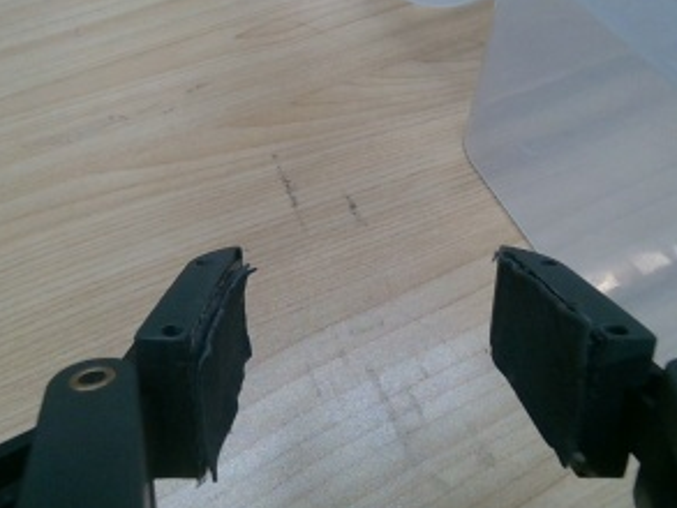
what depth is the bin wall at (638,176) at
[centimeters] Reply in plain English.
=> The distance between the lens and the bin wall at (638,176) is 13.5 centimeters.
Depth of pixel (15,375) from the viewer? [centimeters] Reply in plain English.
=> The camera is separated from pixel (15,375) by 17.0 centimeters.
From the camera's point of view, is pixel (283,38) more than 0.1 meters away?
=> Yes
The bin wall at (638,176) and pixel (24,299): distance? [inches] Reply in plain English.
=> The direct distance between the bin wall at (638,176) and pixel (24,299) works out to 8.2 inches.
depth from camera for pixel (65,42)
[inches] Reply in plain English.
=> Along the camera's viewing axis, pixel (65,42) is 10.0 inches out.
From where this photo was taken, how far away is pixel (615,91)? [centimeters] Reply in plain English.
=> Seen from the camera, pixel (615,91) lies at a depth of 13.0 centimeters.
